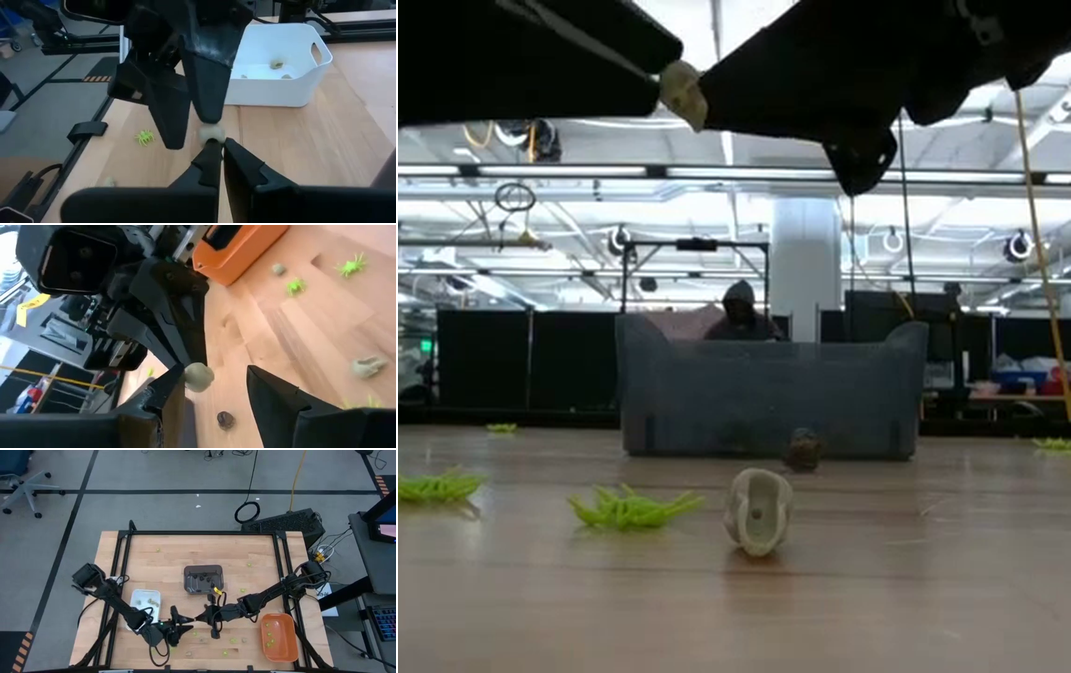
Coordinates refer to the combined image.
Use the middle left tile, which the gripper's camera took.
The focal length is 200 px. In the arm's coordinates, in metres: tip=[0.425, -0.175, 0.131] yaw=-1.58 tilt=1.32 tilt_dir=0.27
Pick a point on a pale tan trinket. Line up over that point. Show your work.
Pale tan trinket: pixel (198, 377)
Going straight down, the gripper lands at: (329, 440)
Gap right in the picture ≈ -0.014 m
Gap up in the picture ≈ 0.004 m
Picture right, in the arm's axes = (cos(yaw), sin(yaw)) = (cos(-1.58), sin(-1.58)) = (-0.009, -1.000)
Picture up, in the arm's axes = (-sin(yaw), cos(yaw)) = (1.000, -0.009)
Move = gap right * picture right + gap up * picture up = -0.014 * (-0.009, -1.000) + 0.004 * (1.000, -0.009) = (0.004, 0.014) m
New position = tip + move = (0.425, -0.175) + (0.004, 0.014) = (0.429, -0.161) m
Distance to move = sqrt(0.004^2 + 0.014^2) = 0.015 m
Lined up before moving (within 0.02 m)? 0.015 < 0.02, so yes
